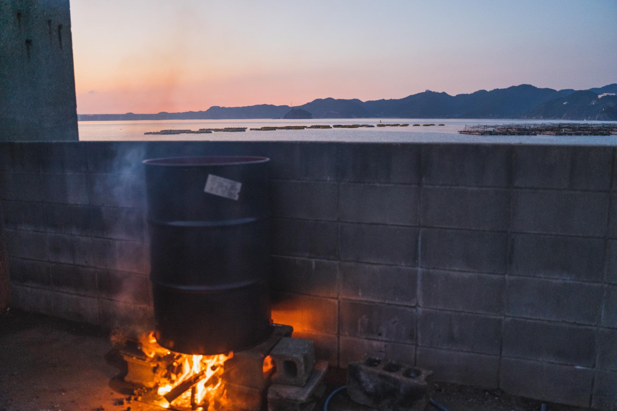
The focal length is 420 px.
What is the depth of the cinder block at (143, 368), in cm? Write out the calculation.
Opposite edges: (124, 378), (159, 378)
True span ~ 26.3 cm
Apparent span = 159 - 124 = 35 px
Depth = focal length * true span / apparent span = 420 * 26.3 / 35 = 315.6 cm
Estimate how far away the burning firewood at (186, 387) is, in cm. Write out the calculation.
Opposite edges: (166, 399), (205, 371)
True span ~ 31.9 cm
Apparent span = sqrt((205 - 166)**2 + (399 - 371)**2) = 48 px
Depth = focal length * true span / apparent span = 420 * 31.9 / 48 = 279.1 cm
